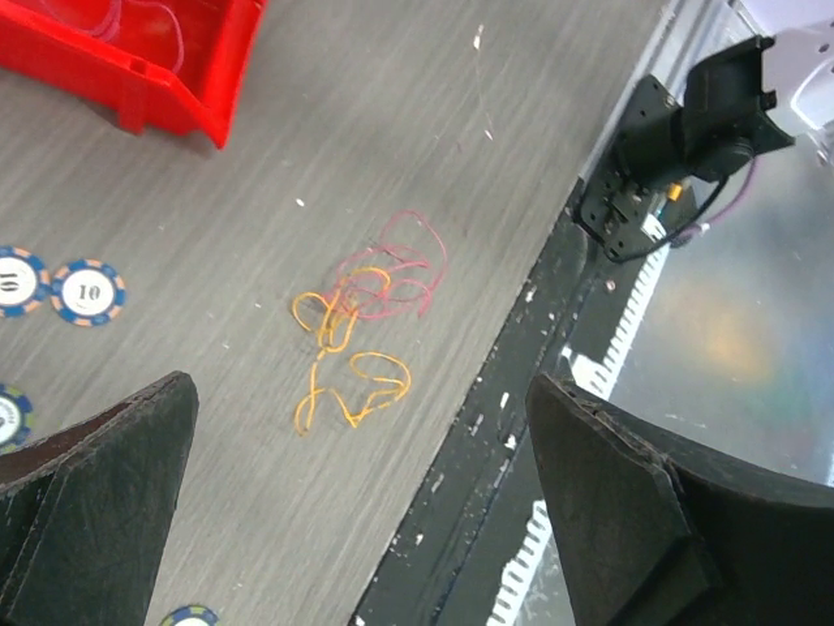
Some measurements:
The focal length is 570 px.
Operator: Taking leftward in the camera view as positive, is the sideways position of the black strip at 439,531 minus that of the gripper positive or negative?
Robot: negative
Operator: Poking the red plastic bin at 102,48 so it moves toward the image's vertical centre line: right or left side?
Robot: left
